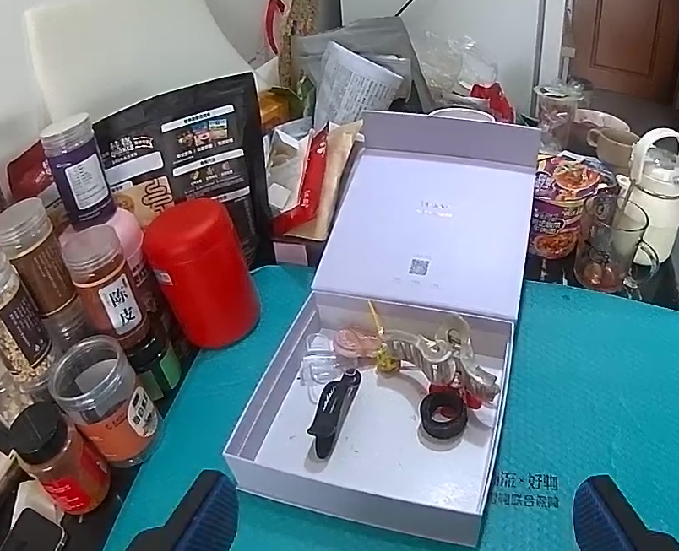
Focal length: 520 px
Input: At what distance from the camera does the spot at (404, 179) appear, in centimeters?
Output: 63 centimeters
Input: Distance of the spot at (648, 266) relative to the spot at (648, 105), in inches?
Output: 142 inches
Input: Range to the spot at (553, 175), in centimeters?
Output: 66 centimeters
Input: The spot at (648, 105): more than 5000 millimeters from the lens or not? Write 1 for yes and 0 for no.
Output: 0
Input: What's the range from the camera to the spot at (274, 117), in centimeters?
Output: 80 centimeters
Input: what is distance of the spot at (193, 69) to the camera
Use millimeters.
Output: 711 millimeters
